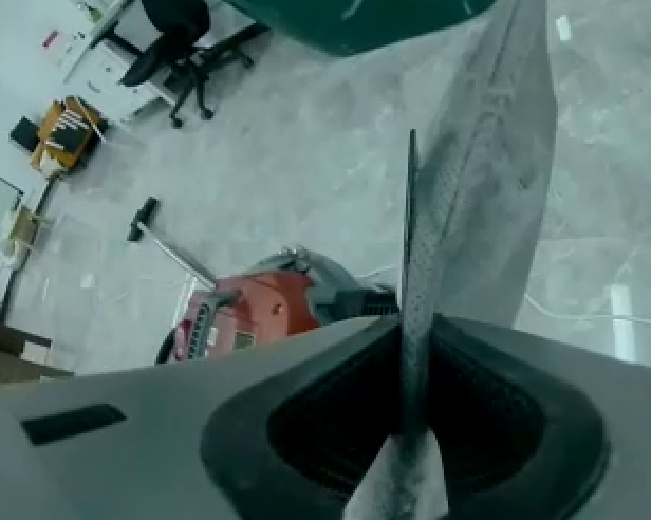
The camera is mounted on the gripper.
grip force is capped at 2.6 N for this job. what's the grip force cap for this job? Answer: the grip force is capped at 2.6 N.
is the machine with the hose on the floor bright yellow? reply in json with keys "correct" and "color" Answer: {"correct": false, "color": "red"}
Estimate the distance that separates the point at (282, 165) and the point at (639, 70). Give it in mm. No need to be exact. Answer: 1198 mm
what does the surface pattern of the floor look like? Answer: mottled, cloudy patches
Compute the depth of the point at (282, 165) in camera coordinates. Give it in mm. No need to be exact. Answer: 1170 mm
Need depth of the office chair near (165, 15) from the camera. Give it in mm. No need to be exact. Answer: 1551 mm
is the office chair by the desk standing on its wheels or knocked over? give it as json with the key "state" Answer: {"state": "standing on its wheels"}
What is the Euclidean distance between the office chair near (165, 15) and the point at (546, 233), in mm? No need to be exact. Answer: 2248 mm
